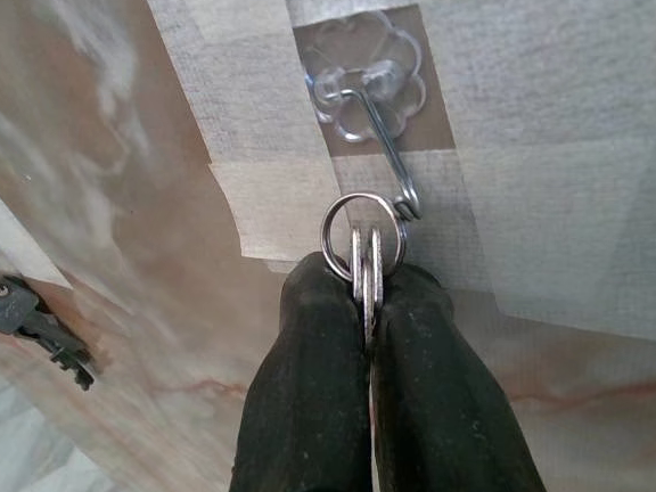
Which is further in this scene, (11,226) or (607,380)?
(11,226)

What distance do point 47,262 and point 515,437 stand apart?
20.0 cm

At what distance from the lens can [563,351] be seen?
0.328ft

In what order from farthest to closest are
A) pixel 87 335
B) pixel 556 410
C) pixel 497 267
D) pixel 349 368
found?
pixel 87 335 > pixel 556 410 > pixel 497 267 > pixel 349 368

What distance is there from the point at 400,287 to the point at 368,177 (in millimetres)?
24

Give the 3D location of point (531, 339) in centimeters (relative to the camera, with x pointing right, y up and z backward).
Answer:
(4.6, -2.1, -10.2)

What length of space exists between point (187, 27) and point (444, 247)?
0.069 metres

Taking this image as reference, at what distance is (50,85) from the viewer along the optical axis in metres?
0.121

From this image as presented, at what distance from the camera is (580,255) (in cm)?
8.4

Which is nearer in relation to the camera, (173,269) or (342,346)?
(342,346)

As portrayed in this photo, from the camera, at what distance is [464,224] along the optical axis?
0.091 metres

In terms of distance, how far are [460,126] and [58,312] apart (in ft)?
0.739

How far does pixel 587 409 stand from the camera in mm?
108

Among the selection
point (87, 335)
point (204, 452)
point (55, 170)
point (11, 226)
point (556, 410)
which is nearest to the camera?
point (556, 410)

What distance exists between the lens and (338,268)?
103 millimetres

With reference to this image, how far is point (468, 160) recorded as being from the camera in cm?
8.2

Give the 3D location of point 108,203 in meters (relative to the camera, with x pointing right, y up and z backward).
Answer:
(-0.070, 0.014, -0.144)

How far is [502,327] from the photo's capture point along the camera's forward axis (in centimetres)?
10.3

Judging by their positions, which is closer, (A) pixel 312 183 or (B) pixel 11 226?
(A) pixel 312 183

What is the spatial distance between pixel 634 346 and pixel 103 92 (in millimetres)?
135

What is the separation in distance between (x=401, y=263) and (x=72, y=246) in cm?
13.6

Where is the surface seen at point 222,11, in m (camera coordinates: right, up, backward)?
(-0.020, 0.044, -0.085)

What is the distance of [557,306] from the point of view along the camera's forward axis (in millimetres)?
93
